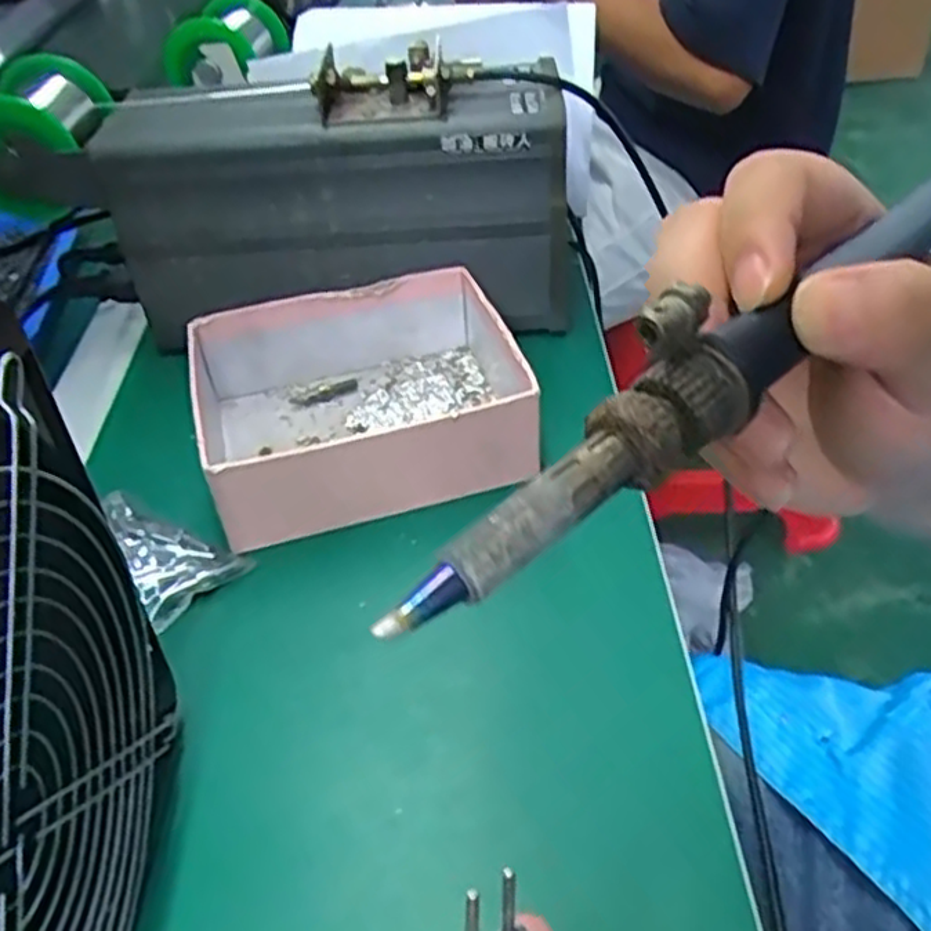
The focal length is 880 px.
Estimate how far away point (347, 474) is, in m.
0.443
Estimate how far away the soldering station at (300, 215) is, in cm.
53.0
